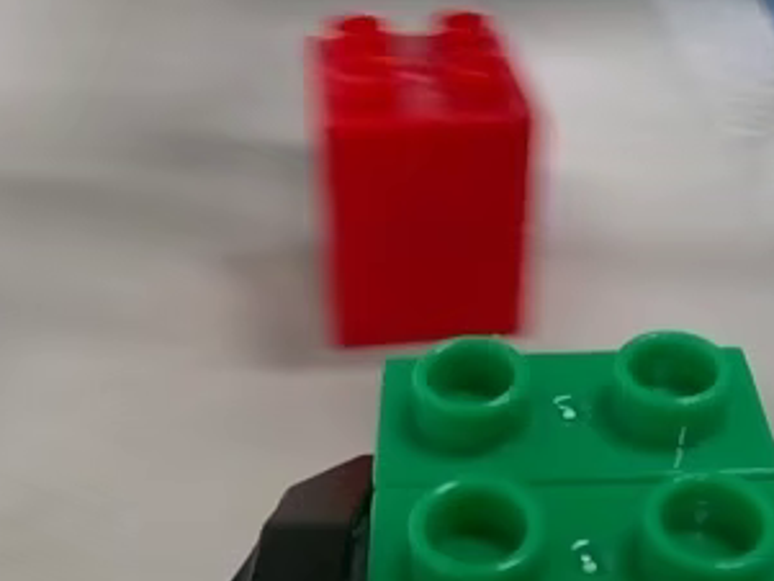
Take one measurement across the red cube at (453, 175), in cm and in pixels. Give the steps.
Physical size ≈ 2.9 cm
Endpoints: (321, 183), (534, 171)
Apparent size = √((534 − 321)² + (183 − 171)²) = 213 px
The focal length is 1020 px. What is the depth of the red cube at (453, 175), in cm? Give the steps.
Distance = focal length × physical size / apparent size = 1020 × 2.9 / 213 = 13.9 cm
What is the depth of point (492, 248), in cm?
14.5
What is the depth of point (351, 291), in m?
0.14
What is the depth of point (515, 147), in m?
0.14
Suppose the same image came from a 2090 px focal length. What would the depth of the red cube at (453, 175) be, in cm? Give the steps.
Distance = focal length × physical size / apparent size = 2090 × 2.9 / 213 = 28.5 cm
